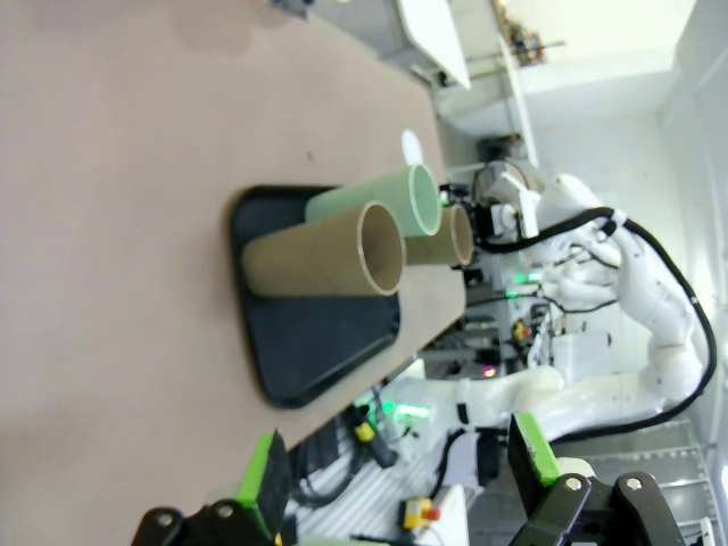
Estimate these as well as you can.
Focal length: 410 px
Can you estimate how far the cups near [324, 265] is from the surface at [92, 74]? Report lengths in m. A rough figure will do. 0.28
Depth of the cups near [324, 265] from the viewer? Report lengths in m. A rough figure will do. 0.37
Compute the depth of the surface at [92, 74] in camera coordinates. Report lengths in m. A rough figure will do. 0.28
